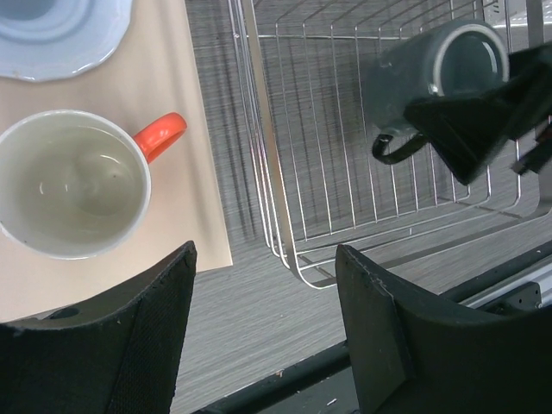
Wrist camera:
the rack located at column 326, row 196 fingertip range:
23 cm.
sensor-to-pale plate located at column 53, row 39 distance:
25 cm.
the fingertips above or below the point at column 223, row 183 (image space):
Below.
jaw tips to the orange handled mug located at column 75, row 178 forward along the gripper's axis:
11 cm.
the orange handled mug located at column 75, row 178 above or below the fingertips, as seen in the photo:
Above.
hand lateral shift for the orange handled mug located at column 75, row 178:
16 cm to the left.
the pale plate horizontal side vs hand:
Left.
